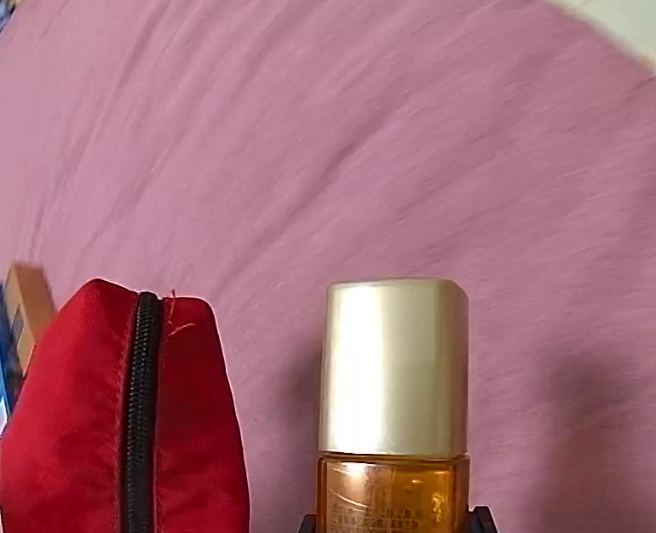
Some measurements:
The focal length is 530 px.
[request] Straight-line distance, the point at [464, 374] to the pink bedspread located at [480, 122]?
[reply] The point at [464, 374] and the pink bedspread located at [480, 122] sit about 160 millimetres from each other.
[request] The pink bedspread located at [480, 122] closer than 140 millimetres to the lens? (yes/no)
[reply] No.
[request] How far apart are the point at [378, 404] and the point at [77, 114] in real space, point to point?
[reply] Measured in 3D, the distance from the point at [378, 404] to the point at [77, 114] is 526 millimetres.
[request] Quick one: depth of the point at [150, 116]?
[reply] From the lens, the point at [150, 116] is about 401 millimetres away.
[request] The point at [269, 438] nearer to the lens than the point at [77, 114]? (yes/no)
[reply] Yes.
